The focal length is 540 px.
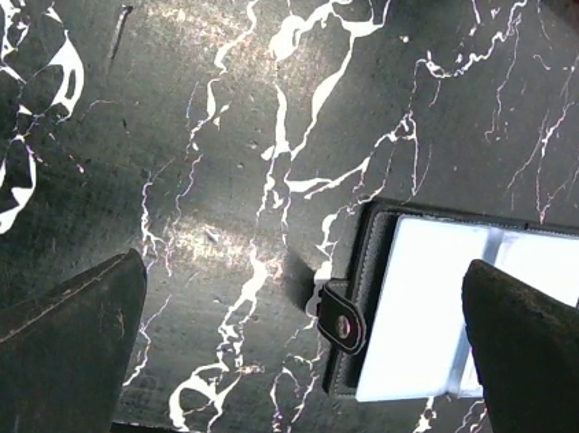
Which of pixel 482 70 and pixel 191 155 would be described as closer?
pixel 191 155

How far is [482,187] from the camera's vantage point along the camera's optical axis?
27.9 cm

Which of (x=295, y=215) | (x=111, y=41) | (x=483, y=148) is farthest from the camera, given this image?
(x=483, y=148)

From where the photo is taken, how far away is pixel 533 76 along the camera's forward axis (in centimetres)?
27.3

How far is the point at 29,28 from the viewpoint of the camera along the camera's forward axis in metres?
0.194

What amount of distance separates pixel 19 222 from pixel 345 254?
0.141m

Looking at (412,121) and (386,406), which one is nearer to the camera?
(412,121)

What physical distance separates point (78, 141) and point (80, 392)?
0.122 meters

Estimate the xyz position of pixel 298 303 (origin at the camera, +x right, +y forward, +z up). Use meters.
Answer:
(0.004, 0.259, -0.042)

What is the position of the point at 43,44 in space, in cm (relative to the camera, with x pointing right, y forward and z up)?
(-9.0, 19.7, 6.3)

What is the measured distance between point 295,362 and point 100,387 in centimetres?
15.4

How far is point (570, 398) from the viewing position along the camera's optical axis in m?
0.088

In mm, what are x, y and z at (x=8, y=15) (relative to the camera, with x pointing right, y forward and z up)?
(-100, 191, 71)

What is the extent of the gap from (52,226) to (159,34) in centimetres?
8.6

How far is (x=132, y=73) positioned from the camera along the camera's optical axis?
0.686 feet

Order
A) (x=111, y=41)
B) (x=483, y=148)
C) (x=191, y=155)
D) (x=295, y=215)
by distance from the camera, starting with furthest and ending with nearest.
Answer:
(x=483, y=148) → (x=295, y=215) → (x=191, y=155) → (x=111, y=41)

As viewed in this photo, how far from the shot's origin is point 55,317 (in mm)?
103

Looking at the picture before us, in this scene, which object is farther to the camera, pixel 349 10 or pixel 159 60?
pixel 349 10

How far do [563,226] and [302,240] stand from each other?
0.162 meters

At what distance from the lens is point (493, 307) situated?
0.409 ft

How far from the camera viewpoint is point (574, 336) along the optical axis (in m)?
0.091

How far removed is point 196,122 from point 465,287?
12.8 centimetres

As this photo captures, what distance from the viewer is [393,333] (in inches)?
10.50
